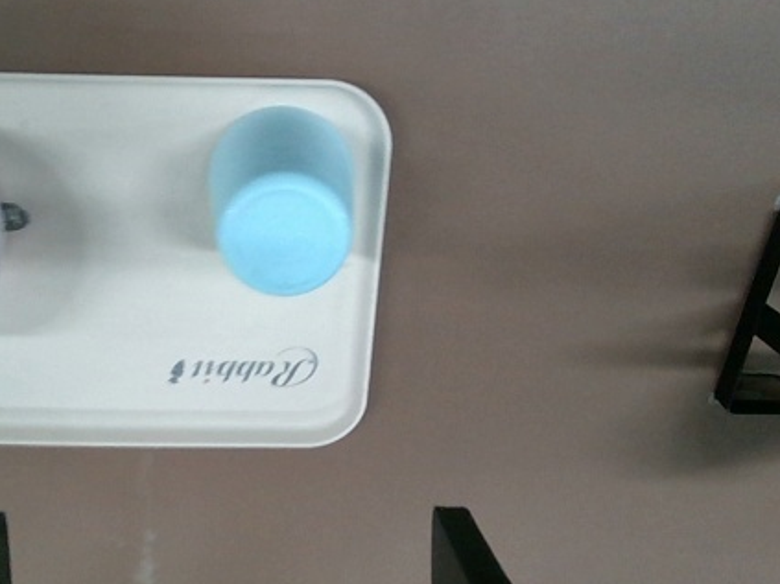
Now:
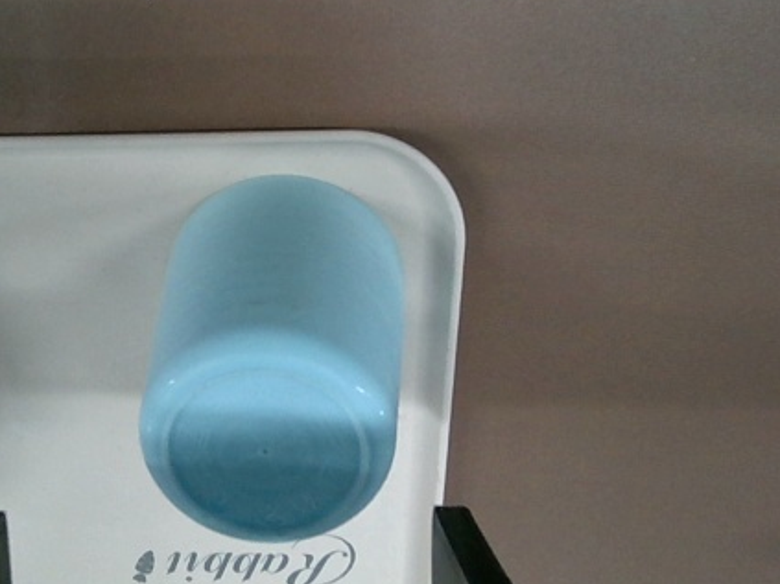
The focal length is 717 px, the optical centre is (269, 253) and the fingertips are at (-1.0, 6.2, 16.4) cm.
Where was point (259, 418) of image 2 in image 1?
[282, 219]
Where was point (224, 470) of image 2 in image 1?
[262, 251]
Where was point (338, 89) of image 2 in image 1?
[320, 56]
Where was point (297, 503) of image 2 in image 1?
[300, 270]
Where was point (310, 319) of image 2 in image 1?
[311, 169]
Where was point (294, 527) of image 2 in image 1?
[297, 285]
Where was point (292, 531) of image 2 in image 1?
[296, 288]
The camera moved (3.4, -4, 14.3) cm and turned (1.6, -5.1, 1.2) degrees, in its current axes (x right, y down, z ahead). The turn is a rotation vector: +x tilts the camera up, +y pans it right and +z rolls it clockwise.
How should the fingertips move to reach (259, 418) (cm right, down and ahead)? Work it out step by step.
In image 1: (282, 219)
Lens distortion: small
Without the rotation = (282, 219) rotated by (-1.6, 5.1, -1.2) degrees = (346, 238)
Parallax in y = 238 - 418 = -180 px
Pixels from centre = 238 - 253 = -15 px
Depth = (focal length * move down - pixels from centre * move ahead) / parallax = (717 * (-4) - (-15) * 14.3) / (-180) = (-2868 - (-214.5)) / (-180) = -2653.5 / (-180) = 14.7 cm
Right of the camera = (x - centre x) * depth / focal length = (259 - 269) * 14.7 / 717 = -0.2 cm
Down from the camera = (y - centre y) * depth / focal length = (418 - 253) * 14.7 / 717 = 3.4 cm
From the fingertips = (right, down, depth) - fingertips = (-0.2, 3.4, 14.7) - (-1.0, 6.2, 16.4) = (0.8, -2.8, -1.7) cm
Would closing now pinch that exact spot? no
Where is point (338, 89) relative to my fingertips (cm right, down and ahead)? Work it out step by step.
In image 1: (320, 56)
Lens distortion: small
Without the rotation = (320, 56) rotated by (-1.6, 5.1, -1.2) degrees = (380, 74)
Parallax in x = 380 - 338 = 42 px
Pixels from centre = 380 - 269 = 111 px
Depth = (focal length * move right - pixels from centre * move ahead) / parallax = (717 * 3.4 - 111 * 14.3) / 42 = (2437.8 - 1587.3) / 42 = 850.5 / 42 = 20.2 cm
Right of the camera = (x - centre x) * depth / focal length = (338 - 269) * 20.2 / 717 = 1.9 cm
Down from the camera = (y - centre y) * depth / focal length = (89 - 253) * 20.2 / 717 = -4.6 cm
From the fingertips = (right, down, depth) - fingertips = (1.9, -4.6, 20.2) - (-1.0, 6.2, 16.4) = (2.9, -10.8, 3.8) cm
Would closing now pinch that exact spot? no
